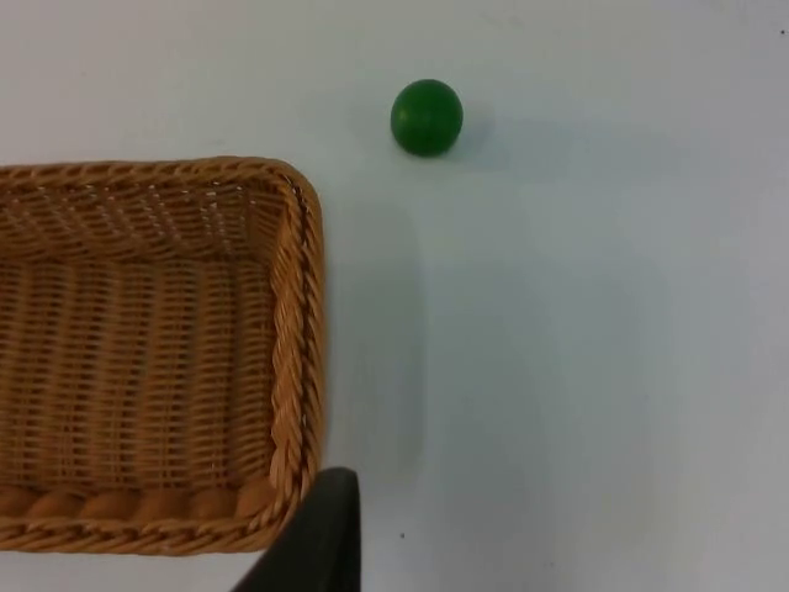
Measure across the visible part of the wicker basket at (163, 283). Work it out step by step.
True size ~ 19.3 cm
Edge pixels: (161, 163), (161, 554)
Apparent size = 554 - 163 = 391 px
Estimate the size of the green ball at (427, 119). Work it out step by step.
True size ~ 4.3 cm
Edge pixels: (427, 79), (427, 156)
Apparent size = 156 - 79 = 77 px
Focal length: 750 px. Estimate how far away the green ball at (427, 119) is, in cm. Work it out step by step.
Distance from the camera = focal length * true size / apparent size = 750 * 4.3 / 77 = 41.9 cm
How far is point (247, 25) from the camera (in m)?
0.510
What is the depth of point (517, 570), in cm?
36.6
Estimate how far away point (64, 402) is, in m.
0.390
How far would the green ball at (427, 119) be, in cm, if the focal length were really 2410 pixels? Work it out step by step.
Distance from the camera = focal length * true size / apparent size = 2410 * 4.3 / 77 = 134.6 cm
